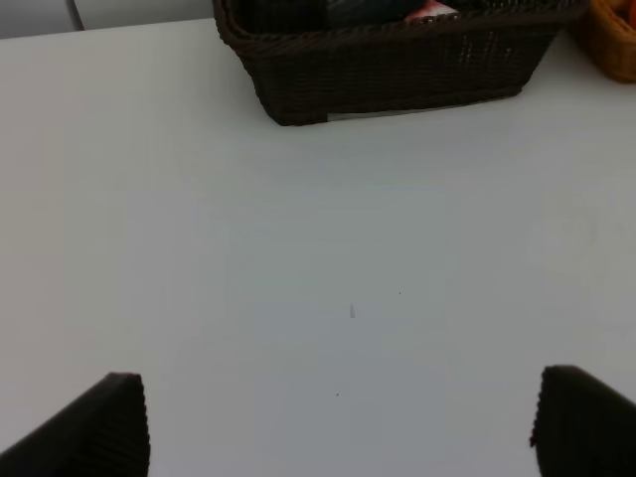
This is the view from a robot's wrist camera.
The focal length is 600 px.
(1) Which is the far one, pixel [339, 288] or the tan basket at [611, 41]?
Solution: The tan basket at [611, 41] is further.
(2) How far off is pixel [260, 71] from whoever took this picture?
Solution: 0.498 meters, roughly.
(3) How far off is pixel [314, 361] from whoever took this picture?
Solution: Its depth is about 0.407 meters.
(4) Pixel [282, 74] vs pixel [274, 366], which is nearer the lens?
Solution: That's pixel [274, 366].
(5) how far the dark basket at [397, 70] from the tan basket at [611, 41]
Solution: Around 0.212 meters, point to point.
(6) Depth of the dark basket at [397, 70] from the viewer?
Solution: About 0.513 meters.
